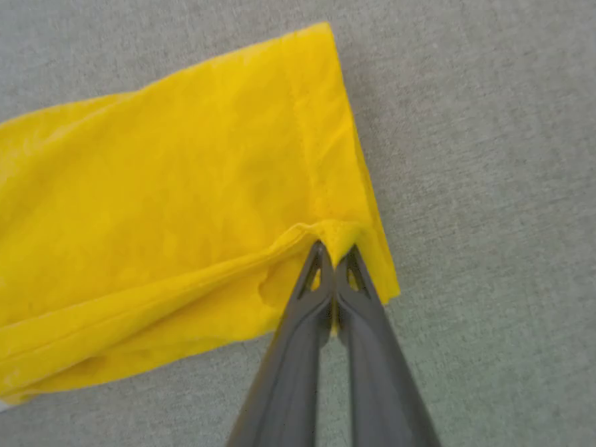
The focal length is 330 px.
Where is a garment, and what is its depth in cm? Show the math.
Position in the image: (158, 194)
Edges: (83, 100), (160, 364)
Span in pixels = sqrt((160 - 83)^2 + (364 - 100)^2) = 275 px
Actual span ≈ 10.1 cm
Distance = focal length * actual span / span in pixels = 330 * 10.1 / 275 = 12.1 cm
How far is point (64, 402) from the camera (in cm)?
12.3
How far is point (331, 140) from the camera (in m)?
0.108
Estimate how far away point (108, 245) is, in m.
0.112
